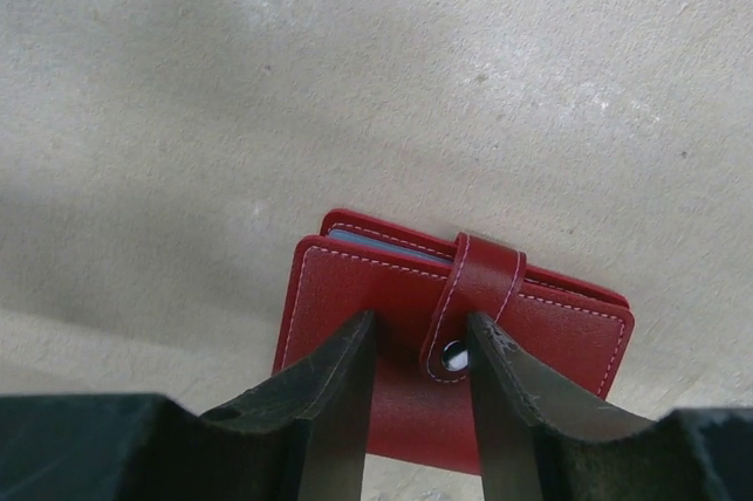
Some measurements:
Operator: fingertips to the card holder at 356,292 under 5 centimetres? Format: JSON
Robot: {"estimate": true}
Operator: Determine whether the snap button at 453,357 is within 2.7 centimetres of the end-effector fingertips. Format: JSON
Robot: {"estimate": true}
